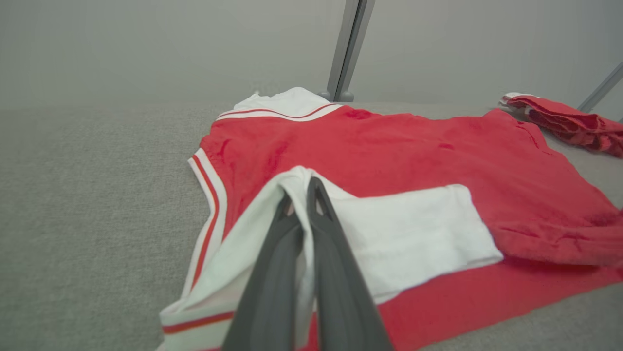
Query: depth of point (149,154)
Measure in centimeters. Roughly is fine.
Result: 21 cm.
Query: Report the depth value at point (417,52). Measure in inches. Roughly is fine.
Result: 25 in.
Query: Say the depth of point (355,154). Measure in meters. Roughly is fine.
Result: 0.24 m.
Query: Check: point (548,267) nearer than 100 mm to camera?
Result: No.
